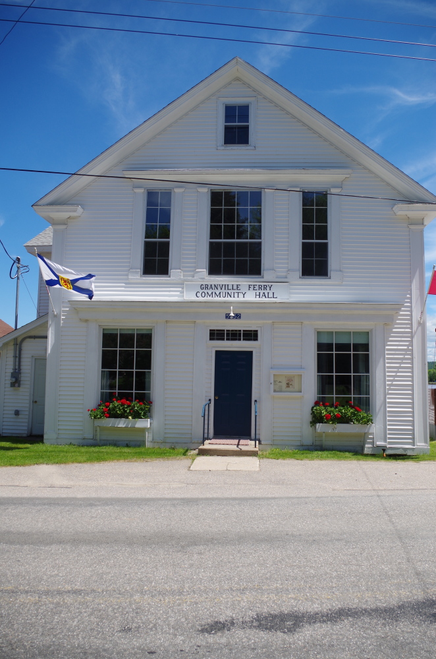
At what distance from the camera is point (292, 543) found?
5.62 metres

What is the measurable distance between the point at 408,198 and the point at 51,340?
9694mm

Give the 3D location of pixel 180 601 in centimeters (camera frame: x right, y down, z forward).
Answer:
(-31, 220, 419)

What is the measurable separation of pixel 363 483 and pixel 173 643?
6.00 m

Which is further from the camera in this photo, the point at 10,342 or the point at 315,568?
the point at 10,342

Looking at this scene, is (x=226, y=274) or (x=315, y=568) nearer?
(x=315, y=568)

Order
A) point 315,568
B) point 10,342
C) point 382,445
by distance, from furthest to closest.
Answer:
point 10,342 > point 382,445 > point 315,568

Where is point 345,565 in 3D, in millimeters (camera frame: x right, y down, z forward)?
(1221, 2260, 4969)

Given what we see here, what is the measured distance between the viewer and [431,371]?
74.2m

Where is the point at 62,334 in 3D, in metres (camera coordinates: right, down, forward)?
(-3.98, 0.12, 13.24)

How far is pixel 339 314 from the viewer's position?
12633 millimetres

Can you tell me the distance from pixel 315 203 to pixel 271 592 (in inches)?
418

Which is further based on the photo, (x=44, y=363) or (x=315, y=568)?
(x=44, y=363)

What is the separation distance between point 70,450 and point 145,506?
544cm

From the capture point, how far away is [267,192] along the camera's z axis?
43.5 feet

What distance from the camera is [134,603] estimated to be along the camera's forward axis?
414cm

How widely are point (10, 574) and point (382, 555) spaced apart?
3595 mm

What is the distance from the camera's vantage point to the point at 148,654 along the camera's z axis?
136 inches

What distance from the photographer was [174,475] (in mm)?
9516

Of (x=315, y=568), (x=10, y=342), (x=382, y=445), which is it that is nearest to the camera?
(x=315, y=568)

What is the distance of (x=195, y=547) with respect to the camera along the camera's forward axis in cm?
547

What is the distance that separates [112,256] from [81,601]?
10187 mm

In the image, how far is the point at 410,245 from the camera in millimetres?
12930
